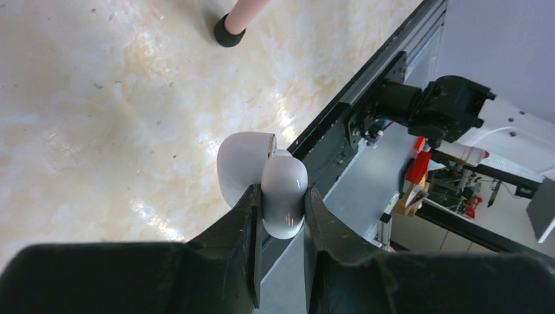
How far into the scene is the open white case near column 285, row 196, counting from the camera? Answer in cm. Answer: 12.8 cm
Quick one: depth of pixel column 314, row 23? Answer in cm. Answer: 29.5 cm
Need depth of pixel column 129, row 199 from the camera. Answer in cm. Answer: 20.8 cm
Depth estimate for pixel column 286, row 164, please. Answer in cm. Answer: 12.9 cm
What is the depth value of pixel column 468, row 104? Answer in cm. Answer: 37.9 cm
